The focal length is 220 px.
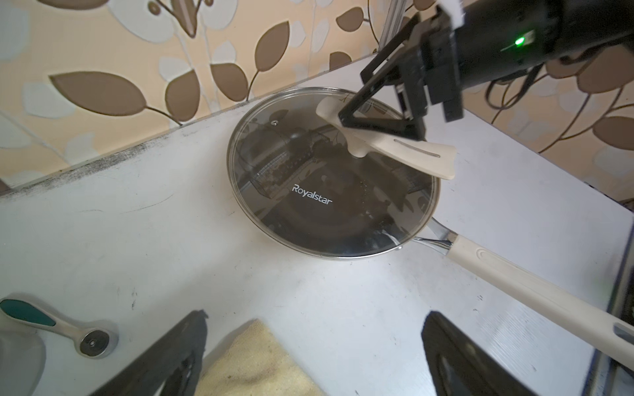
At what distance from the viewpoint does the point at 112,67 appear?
0.357 metres

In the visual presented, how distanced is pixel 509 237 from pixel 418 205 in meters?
0.222

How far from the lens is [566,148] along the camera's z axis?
532 millimetres

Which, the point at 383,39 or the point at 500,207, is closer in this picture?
the point at 500,207

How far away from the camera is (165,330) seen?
0.267 metres

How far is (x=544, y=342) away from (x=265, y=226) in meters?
0.401

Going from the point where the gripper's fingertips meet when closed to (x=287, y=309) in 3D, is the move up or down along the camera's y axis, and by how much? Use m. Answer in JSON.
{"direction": "down", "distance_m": 0.089}

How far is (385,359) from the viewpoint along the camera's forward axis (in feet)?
0.891

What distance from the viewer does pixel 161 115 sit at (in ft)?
1.466

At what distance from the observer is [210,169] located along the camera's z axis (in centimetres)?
40.5

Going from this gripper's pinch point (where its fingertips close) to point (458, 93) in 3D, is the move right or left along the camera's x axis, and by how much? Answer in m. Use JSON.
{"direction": "right", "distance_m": 0.114}

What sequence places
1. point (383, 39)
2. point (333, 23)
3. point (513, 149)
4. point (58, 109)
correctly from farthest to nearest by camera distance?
point (383, 39) > point (333, 23) > point (513, 149) > point (58, 109)

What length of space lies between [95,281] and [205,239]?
0.453ft

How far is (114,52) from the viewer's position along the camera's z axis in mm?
347

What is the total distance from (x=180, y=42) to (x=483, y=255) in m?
0.556

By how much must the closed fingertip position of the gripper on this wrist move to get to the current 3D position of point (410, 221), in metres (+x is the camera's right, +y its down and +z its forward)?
(0.122, -0.020, 0.191)

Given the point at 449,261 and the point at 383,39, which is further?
the point at 383,39

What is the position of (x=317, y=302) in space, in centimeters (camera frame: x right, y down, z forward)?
(0.2, 13.5, 30.0)

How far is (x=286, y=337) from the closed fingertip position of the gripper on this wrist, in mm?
216

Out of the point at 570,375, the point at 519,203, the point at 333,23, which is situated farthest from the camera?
the point at 333,23

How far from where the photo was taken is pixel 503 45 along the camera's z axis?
167 millimetres

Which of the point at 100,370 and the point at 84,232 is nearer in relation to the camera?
the point at 100,370

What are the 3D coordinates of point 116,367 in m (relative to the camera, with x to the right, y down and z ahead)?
(-0.223, 0.179, 0.245)

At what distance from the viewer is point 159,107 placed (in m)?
0.436

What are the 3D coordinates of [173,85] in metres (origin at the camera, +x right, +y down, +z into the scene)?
(-0.277, -0.201, 0.428)

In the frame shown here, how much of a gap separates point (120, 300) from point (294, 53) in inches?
22.38

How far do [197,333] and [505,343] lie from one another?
387 mm
